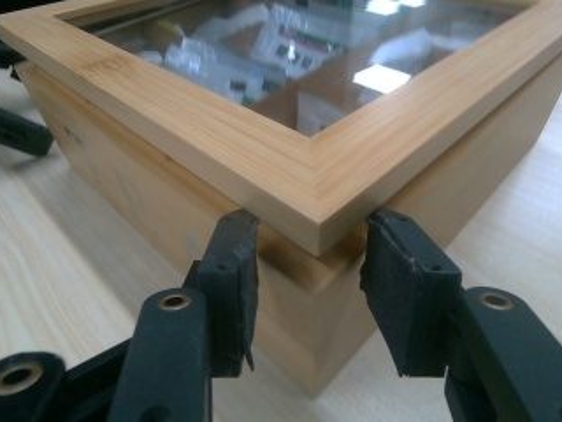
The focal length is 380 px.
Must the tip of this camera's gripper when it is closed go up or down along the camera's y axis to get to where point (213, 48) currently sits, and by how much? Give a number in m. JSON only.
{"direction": "up", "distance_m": 0.093}

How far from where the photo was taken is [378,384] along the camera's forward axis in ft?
0.502

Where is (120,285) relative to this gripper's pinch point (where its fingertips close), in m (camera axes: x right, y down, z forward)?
(-0.089, 0.029, 0.080)

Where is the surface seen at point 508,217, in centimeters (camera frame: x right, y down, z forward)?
(12.5, 0.3, 21.1)

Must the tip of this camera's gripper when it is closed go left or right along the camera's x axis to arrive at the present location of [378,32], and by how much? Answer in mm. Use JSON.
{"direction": "right", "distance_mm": 46}

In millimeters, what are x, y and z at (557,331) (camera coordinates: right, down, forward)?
(119, 52, 165)

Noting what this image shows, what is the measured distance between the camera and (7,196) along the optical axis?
24.5 cm

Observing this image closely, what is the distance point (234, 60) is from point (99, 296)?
13.5cm

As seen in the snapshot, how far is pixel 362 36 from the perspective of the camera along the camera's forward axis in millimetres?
207

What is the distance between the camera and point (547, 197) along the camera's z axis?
21.9 cm

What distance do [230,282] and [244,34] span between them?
0.659ft

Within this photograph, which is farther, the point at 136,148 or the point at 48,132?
the point at 48,132

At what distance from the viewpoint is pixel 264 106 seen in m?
0.165

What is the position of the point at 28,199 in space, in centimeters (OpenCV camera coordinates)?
(-16.2, -0.7, 24.2)

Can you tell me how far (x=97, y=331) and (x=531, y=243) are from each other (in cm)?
21.9

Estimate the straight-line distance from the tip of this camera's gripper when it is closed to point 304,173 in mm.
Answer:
28

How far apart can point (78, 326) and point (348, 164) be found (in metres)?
0.155

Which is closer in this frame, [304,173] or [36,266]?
[304,173]

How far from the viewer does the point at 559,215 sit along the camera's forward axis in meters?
0.210

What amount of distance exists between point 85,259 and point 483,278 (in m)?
0.205

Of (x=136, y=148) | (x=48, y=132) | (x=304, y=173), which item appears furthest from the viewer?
(x=48, y=132)

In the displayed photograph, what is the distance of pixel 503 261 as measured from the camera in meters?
0.191

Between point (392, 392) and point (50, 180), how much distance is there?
9.61 inches

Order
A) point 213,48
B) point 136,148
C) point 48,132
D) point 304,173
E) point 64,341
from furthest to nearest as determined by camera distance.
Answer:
point 48,132 → point 213,48 → point 64,341 → point 136,148 → point 304,173

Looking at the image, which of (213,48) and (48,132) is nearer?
(213,48)

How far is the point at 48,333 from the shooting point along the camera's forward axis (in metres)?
0.176

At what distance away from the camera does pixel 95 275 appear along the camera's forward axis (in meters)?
0.198
